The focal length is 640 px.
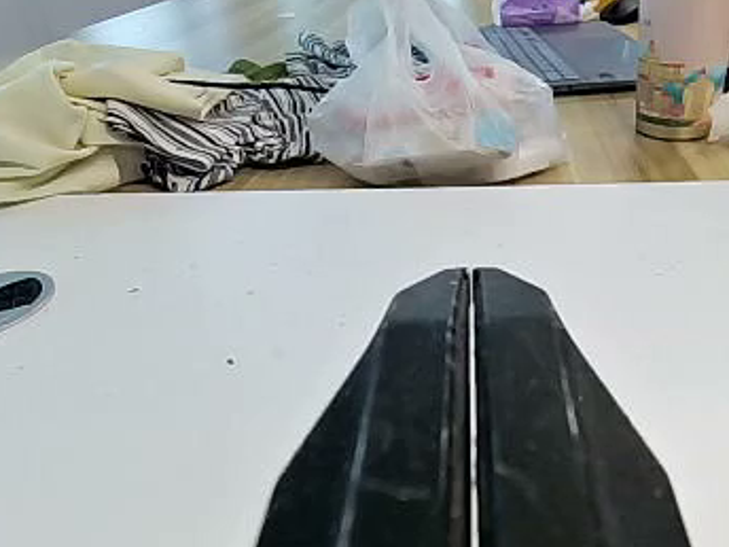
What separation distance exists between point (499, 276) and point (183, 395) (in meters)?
0.217

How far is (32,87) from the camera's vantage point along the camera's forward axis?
0.460 m

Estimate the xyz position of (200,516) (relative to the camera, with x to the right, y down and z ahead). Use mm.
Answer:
(-52, 79, 222)

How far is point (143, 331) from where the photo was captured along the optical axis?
1.063ft

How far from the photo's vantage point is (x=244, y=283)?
1.156ft

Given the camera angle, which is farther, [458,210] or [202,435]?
[458,210]

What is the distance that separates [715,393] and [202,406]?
0.203m

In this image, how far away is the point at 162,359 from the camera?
30.1cm

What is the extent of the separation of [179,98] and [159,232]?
145 millimetres

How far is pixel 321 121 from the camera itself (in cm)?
49.3

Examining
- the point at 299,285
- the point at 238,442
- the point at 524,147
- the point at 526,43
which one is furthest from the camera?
the point at 526,43

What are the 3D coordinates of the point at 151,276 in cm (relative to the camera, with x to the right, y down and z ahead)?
(-11.3, 0.1, 37.0)

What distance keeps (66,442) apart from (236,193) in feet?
0.770

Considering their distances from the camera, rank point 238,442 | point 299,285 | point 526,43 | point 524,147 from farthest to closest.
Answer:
1. point 526,43
2. point 524,147
3. point 299,285
4. point 238,442

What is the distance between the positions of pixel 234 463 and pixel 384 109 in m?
0.290

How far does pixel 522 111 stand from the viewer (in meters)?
0.484

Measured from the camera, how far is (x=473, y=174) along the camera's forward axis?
455 mm

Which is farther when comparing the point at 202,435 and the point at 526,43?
the point at 526,43

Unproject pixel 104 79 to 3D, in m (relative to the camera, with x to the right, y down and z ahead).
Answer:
(-0.182, -0.139, 0.492)

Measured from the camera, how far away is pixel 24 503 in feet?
0.779

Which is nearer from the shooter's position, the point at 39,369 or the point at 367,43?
the point at 39,369

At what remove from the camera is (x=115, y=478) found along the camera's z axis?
242mm

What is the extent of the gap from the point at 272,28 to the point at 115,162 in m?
0.676
